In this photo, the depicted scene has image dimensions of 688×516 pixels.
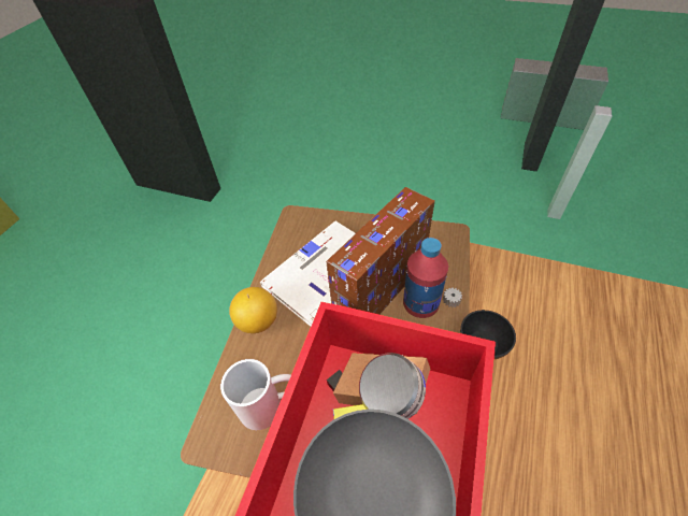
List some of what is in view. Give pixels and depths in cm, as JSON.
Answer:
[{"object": "bowl", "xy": [490, 330], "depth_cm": 71.7}, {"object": "can", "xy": [392, 385], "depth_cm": 53.0}, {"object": "box", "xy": [380, 254], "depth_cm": 62.3}, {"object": "mug", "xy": [249, 387], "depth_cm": 65.8}]

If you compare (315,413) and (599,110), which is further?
(599,110)

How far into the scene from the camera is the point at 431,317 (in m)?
0.75

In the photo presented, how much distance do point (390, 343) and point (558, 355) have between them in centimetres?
29.1

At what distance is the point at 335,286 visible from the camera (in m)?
0.65

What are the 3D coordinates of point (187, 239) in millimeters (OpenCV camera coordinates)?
(-824, -99, 2168)

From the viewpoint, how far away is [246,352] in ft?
2.36

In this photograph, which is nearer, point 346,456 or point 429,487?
point 429,487

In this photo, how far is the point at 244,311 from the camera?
69.0 centimetres

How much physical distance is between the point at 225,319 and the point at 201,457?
1268 millimetres

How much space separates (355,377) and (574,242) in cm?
181.9

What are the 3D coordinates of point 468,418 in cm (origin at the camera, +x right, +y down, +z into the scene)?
(18.3, 23.7, 60.8)

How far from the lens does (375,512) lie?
18.94 inches

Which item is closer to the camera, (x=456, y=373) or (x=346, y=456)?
(x=346, y=456)

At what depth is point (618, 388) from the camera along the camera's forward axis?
0.65 metres

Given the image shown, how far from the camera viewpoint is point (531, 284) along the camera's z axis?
0.79 m

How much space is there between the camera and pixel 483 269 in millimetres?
815

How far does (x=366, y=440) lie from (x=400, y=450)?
0.04m
